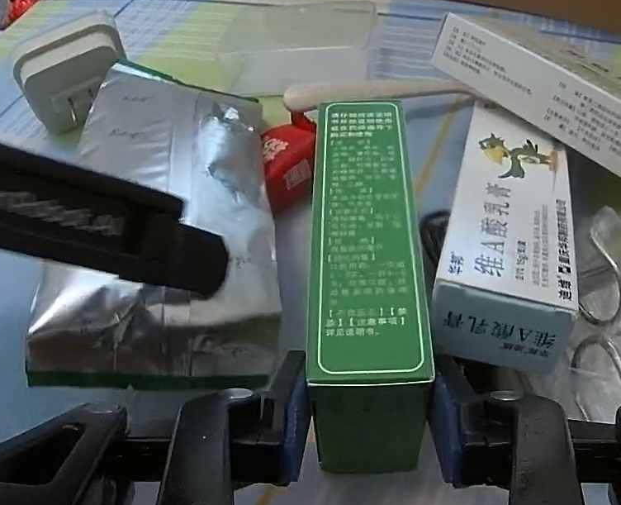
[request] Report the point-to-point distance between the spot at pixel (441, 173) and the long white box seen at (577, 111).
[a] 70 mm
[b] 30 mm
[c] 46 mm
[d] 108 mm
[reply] a
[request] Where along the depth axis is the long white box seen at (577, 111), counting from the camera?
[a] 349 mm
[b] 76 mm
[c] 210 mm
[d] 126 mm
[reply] c
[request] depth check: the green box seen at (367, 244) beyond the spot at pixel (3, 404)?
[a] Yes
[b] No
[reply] b
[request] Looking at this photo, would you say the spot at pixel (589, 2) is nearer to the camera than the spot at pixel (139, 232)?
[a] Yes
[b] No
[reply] b
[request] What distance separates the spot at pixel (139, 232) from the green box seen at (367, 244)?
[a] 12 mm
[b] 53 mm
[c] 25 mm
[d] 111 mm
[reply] b
